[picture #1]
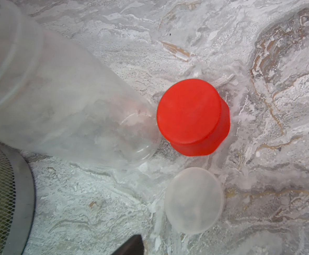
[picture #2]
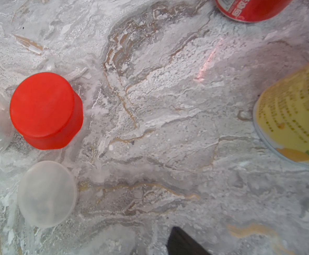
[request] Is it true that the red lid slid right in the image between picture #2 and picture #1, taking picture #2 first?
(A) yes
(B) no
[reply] (A)
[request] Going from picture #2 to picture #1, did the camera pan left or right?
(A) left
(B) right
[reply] (A)
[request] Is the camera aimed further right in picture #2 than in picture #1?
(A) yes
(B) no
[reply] (A)
